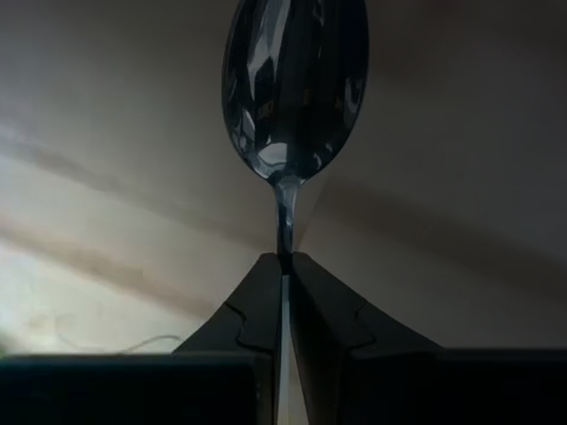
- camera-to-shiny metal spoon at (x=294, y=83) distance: 10 cm.
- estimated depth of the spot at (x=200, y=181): 17 cm.
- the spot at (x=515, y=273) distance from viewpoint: 18 cm.
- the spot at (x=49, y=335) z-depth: 18 cm.
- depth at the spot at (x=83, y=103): 17 cm.
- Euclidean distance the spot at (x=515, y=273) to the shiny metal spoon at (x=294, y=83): 14 cm.
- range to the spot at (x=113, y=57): 16 cm.
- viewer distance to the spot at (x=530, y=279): 18 cm.
